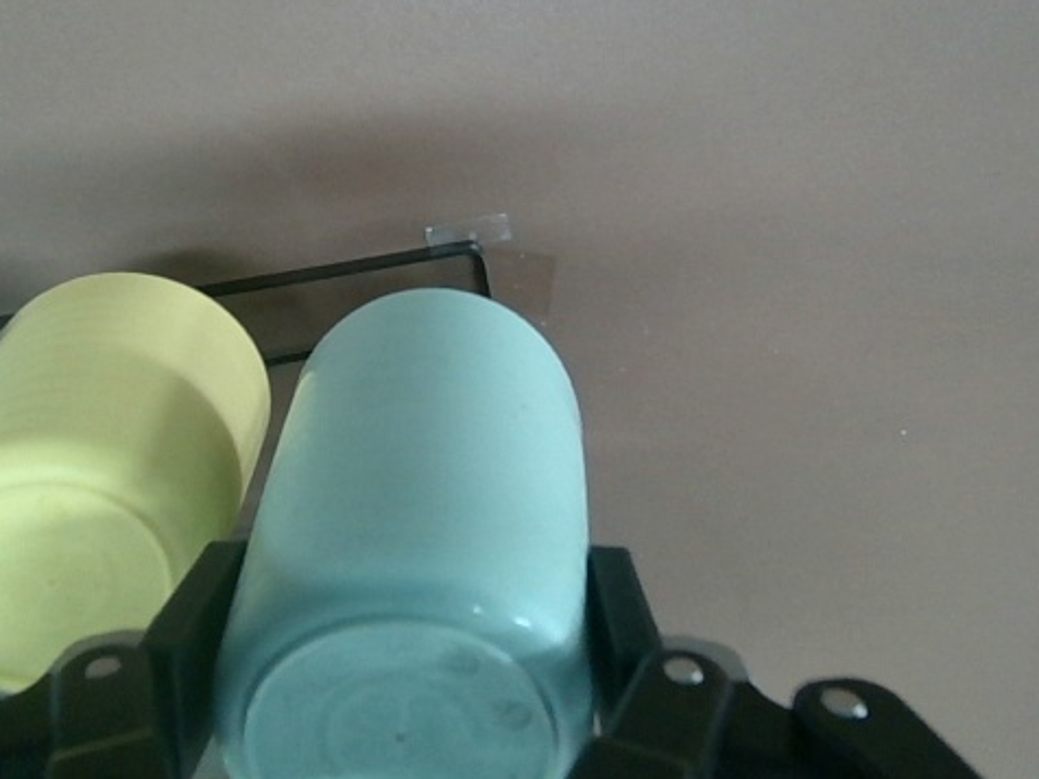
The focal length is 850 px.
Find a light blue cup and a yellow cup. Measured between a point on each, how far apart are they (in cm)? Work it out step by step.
Light blue cup: at (402, 657), depth ~ 11.8 cm
Yellow cup: at (97, 454), depth ~ 16.9 cm
Offset across the image ~ 6.8 cm
Depth offset = 16.9 - 11.8 = 5.1 cm
Distance = sqrt(offset across the image**2 + depth offset**2) = sqrt(6.8**2 + 5.1**2) = 8.5 cm
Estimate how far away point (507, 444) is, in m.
0.151
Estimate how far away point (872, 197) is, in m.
0.311
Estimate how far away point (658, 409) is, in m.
0.329
